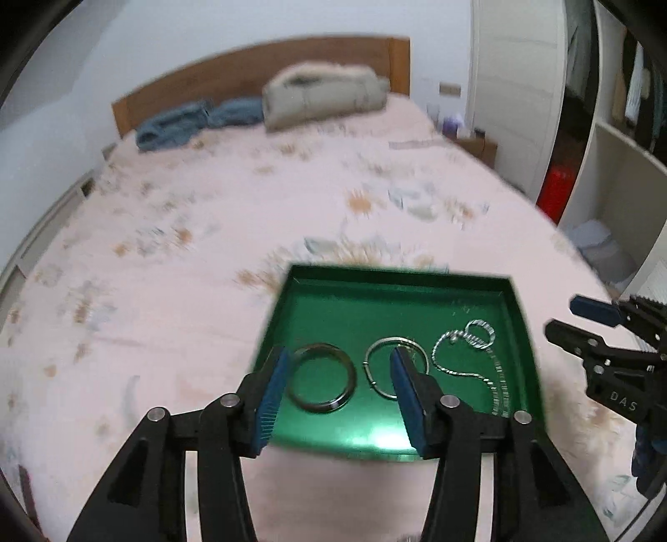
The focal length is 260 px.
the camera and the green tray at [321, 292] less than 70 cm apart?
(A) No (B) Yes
B
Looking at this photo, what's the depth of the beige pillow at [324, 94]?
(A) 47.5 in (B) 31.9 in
B
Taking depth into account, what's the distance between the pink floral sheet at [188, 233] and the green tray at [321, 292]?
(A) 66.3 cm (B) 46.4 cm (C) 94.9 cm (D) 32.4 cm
D
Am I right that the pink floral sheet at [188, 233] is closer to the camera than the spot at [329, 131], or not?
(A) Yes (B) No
A
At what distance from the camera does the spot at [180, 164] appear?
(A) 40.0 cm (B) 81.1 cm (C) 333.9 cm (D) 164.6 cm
B
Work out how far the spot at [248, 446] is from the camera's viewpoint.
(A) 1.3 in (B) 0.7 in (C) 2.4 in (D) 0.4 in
C
